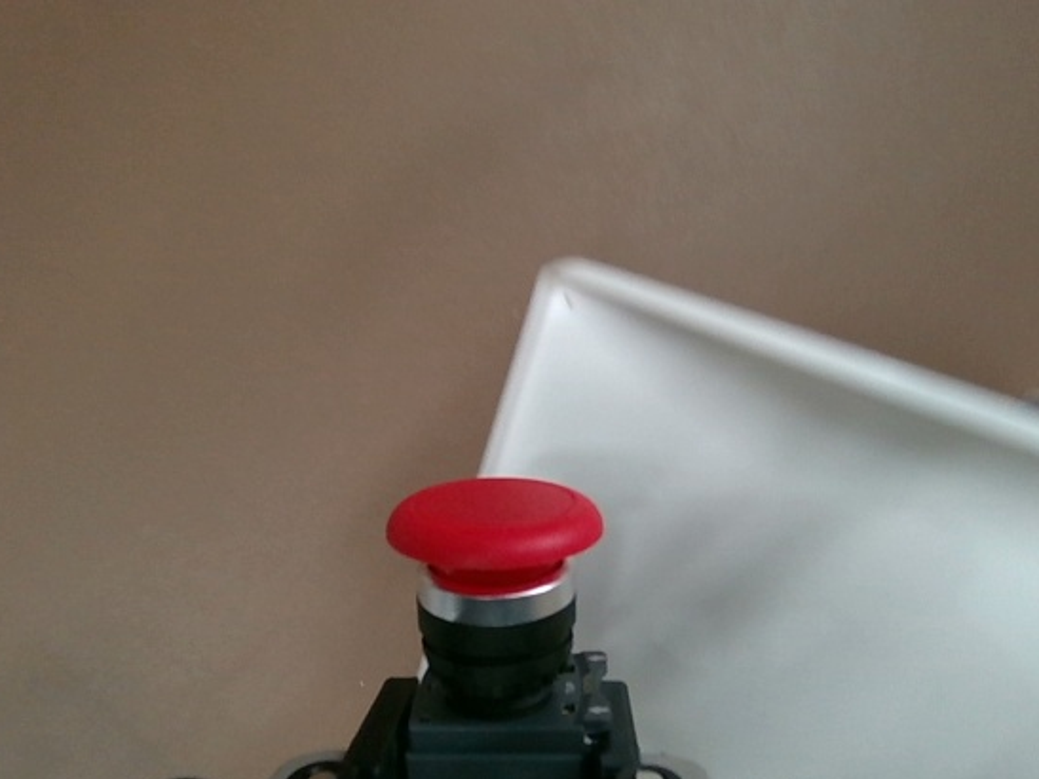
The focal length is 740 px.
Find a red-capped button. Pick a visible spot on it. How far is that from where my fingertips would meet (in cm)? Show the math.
Where the fingertips would meet: at (509, 726), depth ≈ 16.4 cm
Red-capped button: at (491, 536), depth ≈ 12.5 cm
Ahead = object depth - fingertip depth = 12.5 - 16.4 = -3.9 cm
Right of the fingertips ≈ 0.0 cm
Down from the fingertips ≈ -4.7 cm
Total distance = √(ahead² + right² + down²) = √((-3.9)² + 0.0² + (-4.7)²) = 6.1 cm
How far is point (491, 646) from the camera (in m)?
0.127
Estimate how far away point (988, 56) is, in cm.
29.7
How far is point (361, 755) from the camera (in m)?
0.127
